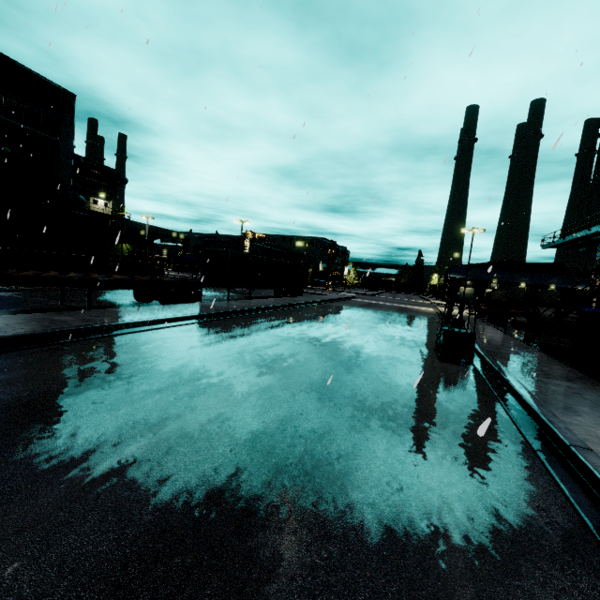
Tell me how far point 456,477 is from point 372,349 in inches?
292

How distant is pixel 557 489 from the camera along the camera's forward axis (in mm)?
4016

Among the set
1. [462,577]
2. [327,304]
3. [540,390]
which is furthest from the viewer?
[327,304]

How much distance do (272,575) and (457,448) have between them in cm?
361

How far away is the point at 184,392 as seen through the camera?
5.77 meters

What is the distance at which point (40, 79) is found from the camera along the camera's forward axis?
74.3 feet

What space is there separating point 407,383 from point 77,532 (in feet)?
22.8

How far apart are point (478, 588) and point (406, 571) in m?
0.59

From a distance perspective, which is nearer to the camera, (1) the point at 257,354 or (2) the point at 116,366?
(2) the point at 116,366

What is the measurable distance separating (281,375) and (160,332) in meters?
5.38

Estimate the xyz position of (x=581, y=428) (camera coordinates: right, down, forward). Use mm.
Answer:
(5117, 2341, 5449)

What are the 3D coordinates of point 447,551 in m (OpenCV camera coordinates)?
(1.41, 2.41, 2.87)

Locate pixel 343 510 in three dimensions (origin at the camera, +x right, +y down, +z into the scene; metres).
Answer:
(0.47, 2.28, 3.25)

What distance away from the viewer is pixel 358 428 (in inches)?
200

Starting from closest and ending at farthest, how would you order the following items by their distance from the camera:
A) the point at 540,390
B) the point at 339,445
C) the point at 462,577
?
the point at 462,577 → the point at 339,445 → the point at 540,390

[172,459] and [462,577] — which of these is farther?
[172,459]

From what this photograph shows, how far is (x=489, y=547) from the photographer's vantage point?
298cm

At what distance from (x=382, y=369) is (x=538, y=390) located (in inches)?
149

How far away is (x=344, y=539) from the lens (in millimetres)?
2883

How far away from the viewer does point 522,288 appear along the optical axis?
49.7 metres

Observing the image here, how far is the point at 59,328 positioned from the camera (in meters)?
8.30

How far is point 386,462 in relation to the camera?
13.8 ft

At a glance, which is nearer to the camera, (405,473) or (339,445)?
(405,473)
